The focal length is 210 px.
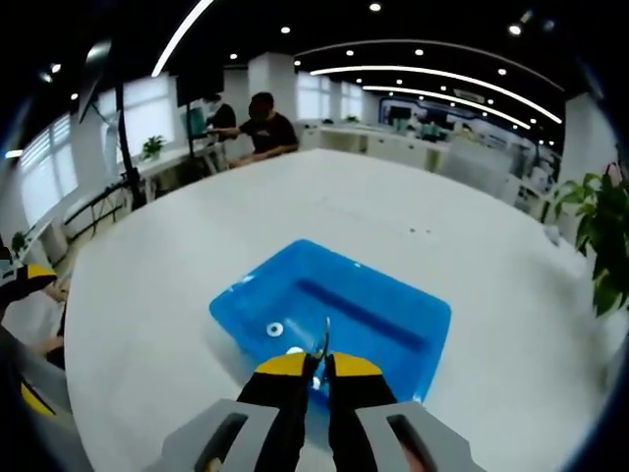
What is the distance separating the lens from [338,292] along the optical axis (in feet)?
0.722

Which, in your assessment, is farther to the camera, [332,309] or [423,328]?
[332,309]

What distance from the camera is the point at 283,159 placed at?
815 millimetres

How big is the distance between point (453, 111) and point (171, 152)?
5.583m

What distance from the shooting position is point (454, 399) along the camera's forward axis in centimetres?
12.2

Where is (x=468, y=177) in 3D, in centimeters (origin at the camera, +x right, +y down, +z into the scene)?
(95.6, -45.7, 100.8)

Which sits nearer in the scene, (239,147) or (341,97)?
(239,147)

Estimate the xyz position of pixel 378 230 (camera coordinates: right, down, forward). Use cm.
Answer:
(10.6, -3.3, 35.0)

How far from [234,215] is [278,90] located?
146.26 inches

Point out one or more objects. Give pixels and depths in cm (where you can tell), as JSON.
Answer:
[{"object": "potted plant", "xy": [600, 236]}, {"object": "container", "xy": [334, 301], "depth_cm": 22.1}]

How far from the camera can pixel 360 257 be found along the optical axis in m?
0.293

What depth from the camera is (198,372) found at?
0.486ft

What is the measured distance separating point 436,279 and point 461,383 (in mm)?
150

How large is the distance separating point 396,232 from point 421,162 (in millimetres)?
2203

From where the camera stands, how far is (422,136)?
3.858 meters

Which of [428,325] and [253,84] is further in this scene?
[253,84]

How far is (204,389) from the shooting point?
0.135m

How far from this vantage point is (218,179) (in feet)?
2.047
